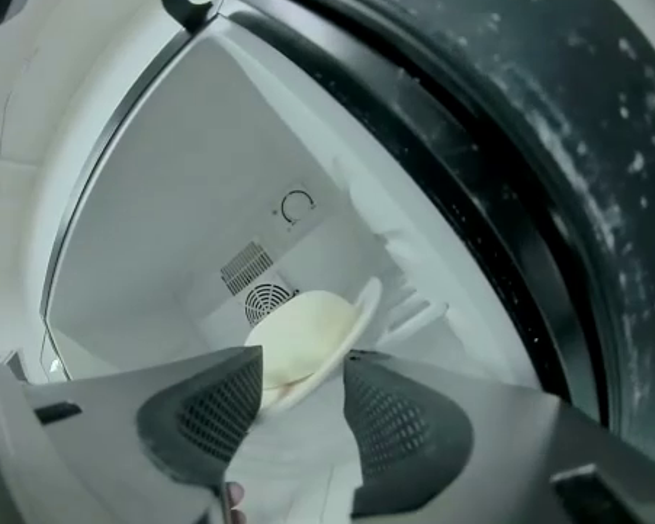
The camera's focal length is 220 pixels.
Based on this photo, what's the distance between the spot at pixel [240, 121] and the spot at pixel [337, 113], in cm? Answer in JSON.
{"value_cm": 11.3}
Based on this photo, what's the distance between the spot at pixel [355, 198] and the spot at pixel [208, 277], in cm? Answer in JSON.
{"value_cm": 28.8}
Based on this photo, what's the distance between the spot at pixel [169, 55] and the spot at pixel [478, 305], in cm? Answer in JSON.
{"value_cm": 19.6}
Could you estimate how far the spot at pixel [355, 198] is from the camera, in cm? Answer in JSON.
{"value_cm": 12.6}
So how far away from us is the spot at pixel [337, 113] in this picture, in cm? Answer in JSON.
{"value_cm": 6.9}
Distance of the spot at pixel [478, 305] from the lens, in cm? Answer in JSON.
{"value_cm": 7.3}
